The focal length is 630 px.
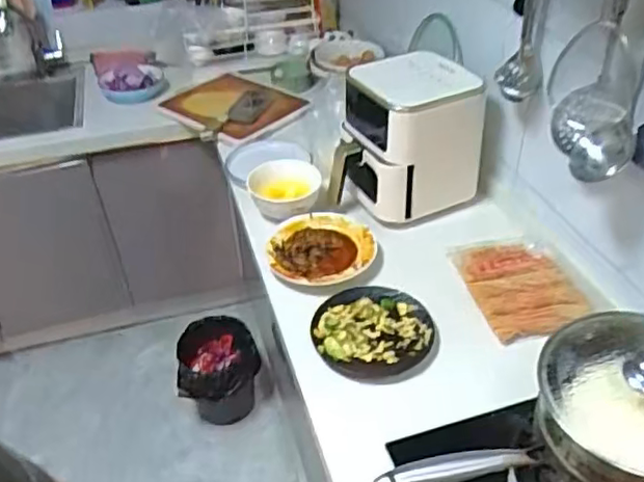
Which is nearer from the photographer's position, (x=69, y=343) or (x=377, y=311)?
(x=377, y=311)

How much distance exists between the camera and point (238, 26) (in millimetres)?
2126

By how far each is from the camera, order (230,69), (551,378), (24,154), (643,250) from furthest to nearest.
(230,69) > (24,154) > (643,250) > (551,378)

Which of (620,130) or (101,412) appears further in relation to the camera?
(101,412)

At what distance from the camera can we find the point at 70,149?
2.115 metres

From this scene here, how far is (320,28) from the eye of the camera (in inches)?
84.40

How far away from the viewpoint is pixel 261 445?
204.8 centimetres

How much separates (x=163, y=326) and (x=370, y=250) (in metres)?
1.379

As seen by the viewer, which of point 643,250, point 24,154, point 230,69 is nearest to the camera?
point 643,250

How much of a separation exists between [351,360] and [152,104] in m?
1.316

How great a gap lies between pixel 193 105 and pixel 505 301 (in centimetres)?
118.0

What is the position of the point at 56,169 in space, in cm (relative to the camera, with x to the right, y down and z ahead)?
(-89.2, -23.9, 212.2)

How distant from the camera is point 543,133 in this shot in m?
1.326

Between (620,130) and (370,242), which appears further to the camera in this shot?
(370,242)

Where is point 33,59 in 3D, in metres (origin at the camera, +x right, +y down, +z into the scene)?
(-1.069, -0.672, 2.341)

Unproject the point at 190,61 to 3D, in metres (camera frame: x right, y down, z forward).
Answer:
(-0.485, -0.662, 2.332)

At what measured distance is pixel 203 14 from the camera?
2161 mm

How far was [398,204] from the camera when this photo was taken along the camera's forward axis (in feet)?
4.604

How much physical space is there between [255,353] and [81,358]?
81.6cm

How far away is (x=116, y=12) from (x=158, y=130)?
761 mm

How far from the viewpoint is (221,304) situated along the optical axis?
2.420 m

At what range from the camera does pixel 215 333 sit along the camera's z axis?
2.027 m

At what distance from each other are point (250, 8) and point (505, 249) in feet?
4.316
